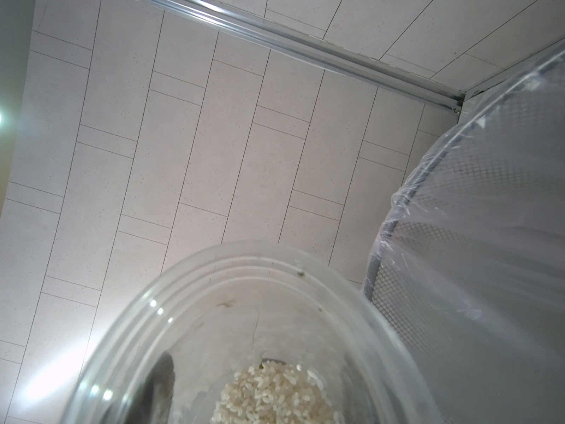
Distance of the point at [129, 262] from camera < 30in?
yes
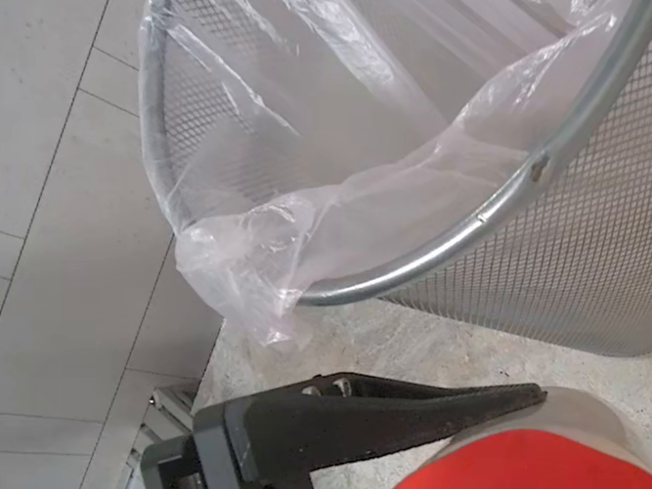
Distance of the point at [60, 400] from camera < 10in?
no
